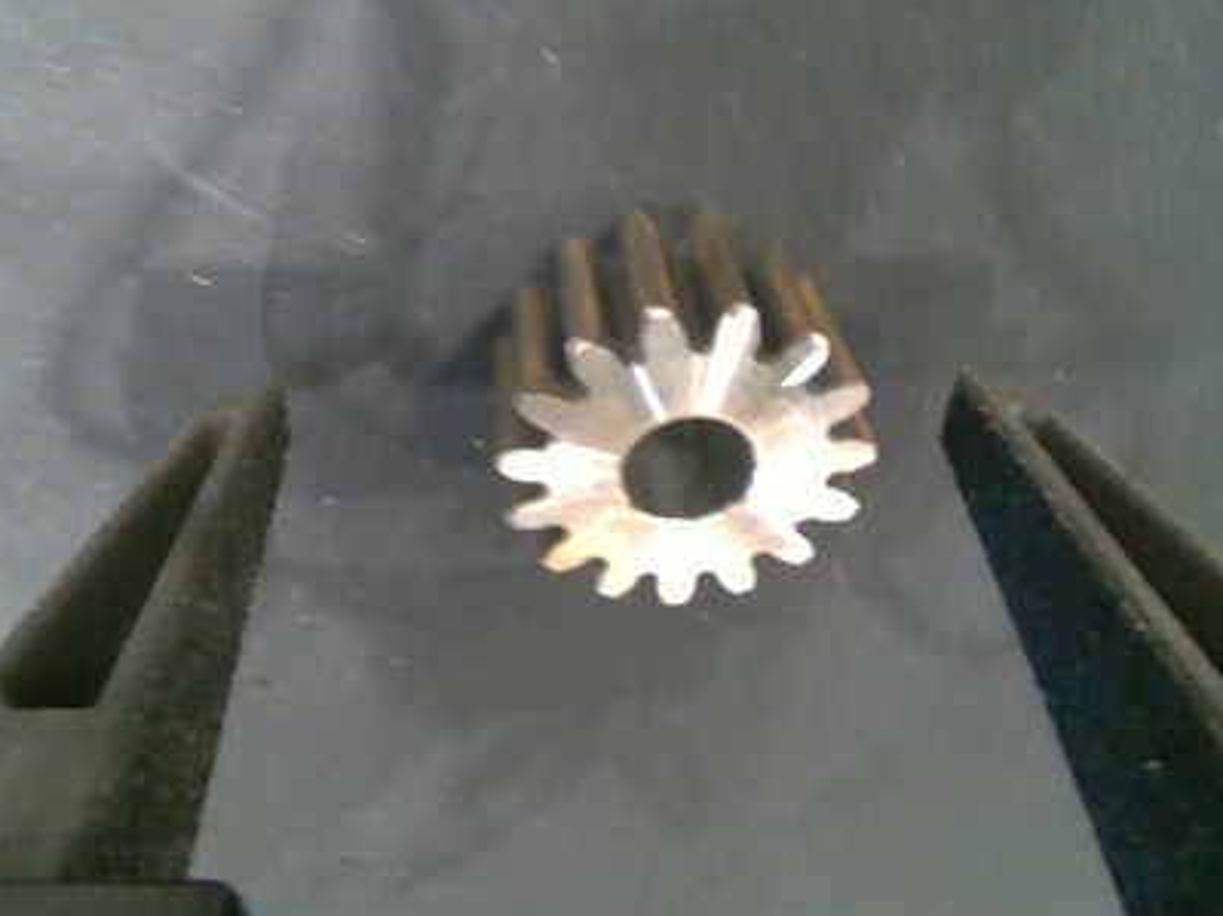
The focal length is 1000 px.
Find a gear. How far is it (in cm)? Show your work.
Position in the image: (685, 448)
Edge pixels: (686, 237), (686, 601)
Size in pixels = 601 - 237 = 364 px
True size ≈ 4.5 cm
Depth = focal length * true size / size in pixels = 1000 * 4.5 / 364 = 12.4 cm
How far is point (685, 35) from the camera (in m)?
0.108
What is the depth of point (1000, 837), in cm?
20.3
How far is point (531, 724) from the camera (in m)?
0.178
